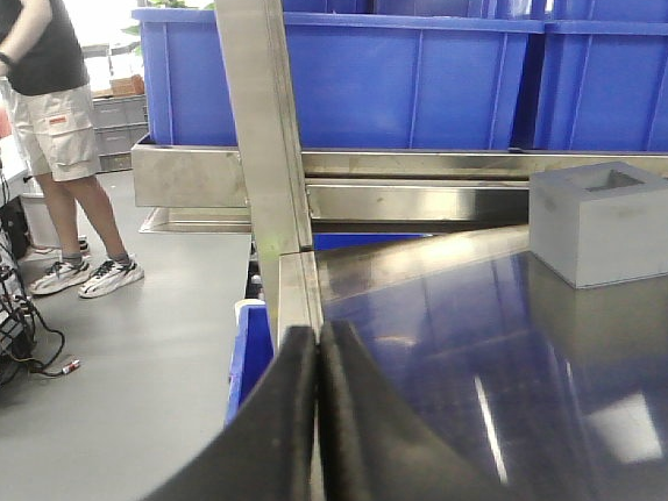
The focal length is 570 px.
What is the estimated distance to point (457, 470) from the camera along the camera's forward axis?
0.237 feet

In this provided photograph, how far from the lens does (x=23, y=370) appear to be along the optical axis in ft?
6.223

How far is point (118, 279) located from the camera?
8.183 ft

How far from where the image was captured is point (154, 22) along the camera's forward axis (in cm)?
62.3

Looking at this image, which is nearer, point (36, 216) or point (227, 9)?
point (227, 9)

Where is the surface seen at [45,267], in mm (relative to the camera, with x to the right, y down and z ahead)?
(-1321, 80, 2630)

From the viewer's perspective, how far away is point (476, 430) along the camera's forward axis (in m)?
0.352

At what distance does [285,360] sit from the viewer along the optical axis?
0.334 feet

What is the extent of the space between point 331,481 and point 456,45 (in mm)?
642

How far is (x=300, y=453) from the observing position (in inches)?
2.97

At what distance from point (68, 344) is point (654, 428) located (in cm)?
206.0

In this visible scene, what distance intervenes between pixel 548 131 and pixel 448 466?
727 millimetres

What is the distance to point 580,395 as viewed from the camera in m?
0.375

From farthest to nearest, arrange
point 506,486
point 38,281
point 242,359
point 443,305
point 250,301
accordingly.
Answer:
1. point 38,281
2. point 250,301
3. point 242,359
4. point 443,305
5. point 506,486

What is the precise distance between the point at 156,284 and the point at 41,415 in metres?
0.805

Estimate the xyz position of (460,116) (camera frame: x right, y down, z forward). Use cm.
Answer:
(15.5, -16.4, 70.5)

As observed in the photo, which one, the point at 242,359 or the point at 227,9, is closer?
the point at 227,9

